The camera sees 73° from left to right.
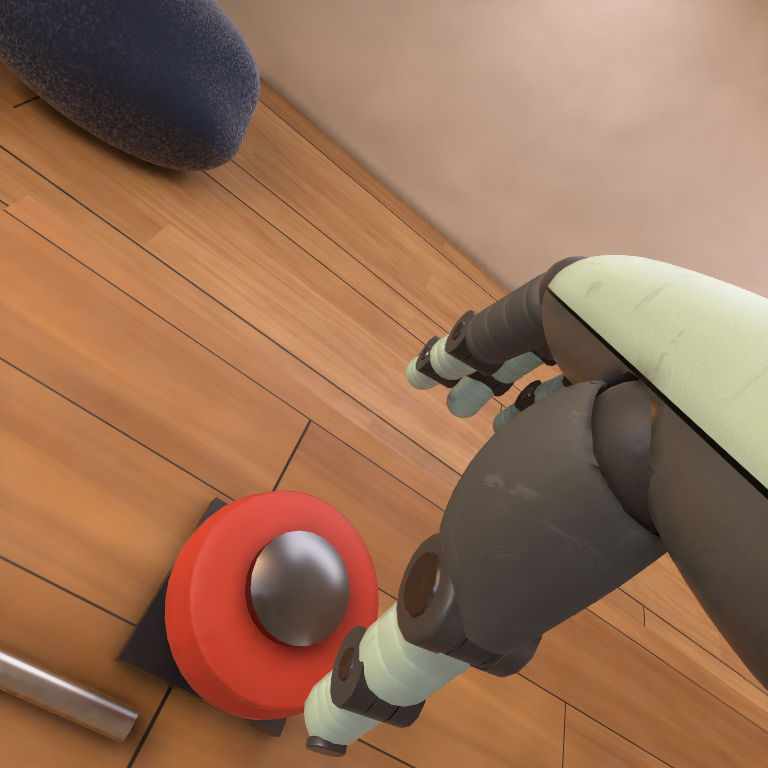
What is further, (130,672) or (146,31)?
(146,31)

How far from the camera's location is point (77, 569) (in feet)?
1.026

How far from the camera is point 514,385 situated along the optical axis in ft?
6.536

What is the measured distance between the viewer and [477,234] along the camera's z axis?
2167 mm

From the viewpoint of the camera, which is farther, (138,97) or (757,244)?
(757,244)

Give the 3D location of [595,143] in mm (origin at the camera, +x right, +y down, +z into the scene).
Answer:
(733, -834, 1806)

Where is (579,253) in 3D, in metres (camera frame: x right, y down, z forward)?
(0.787, -0.525, 2.096)

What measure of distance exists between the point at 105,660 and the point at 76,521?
0.274 feet

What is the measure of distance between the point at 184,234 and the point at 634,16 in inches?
57.55

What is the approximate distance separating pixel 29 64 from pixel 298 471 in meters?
1.344

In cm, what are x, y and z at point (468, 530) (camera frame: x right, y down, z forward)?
(1.4, 2.4, 8.5)

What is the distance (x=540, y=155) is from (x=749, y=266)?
88.7cm

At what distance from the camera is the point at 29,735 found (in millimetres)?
268

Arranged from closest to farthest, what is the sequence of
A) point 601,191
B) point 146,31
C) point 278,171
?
point 146,31, point 278,171, point 601,191

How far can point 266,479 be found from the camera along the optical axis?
1.344 feet

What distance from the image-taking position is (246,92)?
137.8 cm

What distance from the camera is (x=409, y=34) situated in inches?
68.60

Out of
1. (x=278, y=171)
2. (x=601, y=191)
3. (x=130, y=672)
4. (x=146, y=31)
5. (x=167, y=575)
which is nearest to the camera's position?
(x=130, y=672)

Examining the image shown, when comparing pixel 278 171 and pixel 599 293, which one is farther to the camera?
pixel 278 171

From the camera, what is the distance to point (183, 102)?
1258mm

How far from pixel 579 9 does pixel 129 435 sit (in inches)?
72.54

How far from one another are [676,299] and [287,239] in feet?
5.477

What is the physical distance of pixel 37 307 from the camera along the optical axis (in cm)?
37.1
